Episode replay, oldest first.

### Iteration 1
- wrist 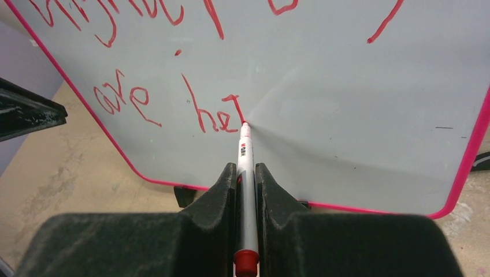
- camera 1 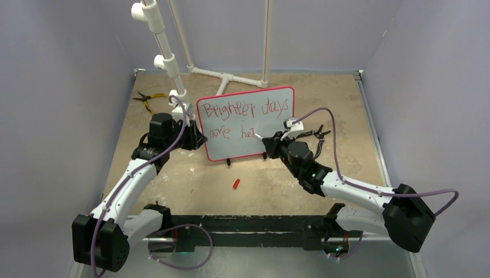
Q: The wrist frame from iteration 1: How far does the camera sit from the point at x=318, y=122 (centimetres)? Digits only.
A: 18.3

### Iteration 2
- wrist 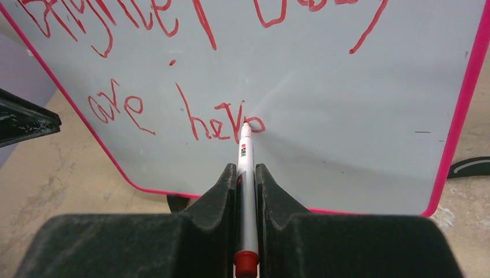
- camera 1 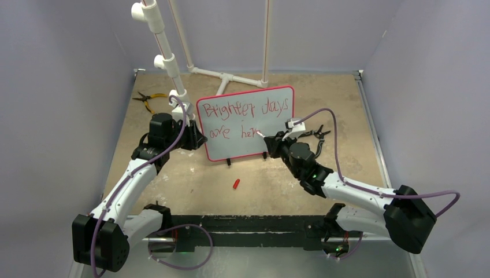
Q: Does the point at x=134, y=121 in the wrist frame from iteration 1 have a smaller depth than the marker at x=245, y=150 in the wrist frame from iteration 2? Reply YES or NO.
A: NO
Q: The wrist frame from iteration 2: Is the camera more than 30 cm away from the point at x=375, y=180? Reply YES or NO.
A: NO

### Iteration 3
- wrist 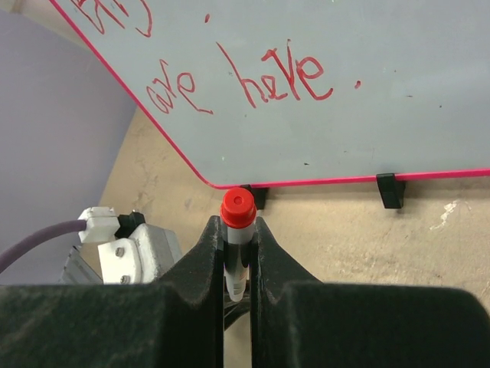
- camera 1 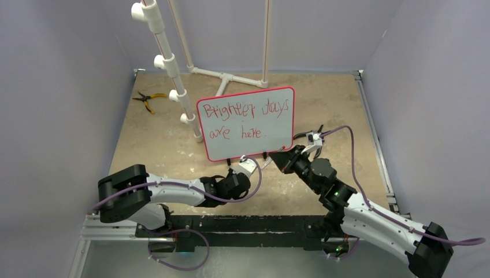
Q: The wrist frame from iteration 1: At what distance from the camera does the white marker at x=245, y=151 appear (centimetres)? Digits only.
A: 16.2
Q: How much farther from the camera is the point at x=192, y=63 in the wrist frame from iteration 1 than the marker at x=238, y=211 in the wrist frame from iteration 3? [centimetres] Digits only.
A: 8.5
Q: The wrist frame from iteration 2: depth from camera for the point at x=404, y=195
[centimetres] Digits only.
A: 20.0
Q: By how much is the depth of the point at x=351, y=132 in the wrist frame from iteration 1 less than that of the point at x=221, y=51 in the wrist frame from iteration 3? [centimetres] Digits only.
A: 7.1
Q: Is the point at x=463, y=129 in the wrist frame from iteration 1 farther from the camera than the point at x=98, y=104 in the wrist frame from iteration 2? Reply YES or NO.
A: NO
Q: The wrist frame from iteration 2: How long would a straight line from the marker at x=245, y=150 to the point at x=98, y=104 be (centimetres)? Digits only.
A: 18.5
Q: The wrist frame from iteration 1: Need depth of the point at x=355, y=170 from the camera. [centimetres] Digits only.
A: 20.2
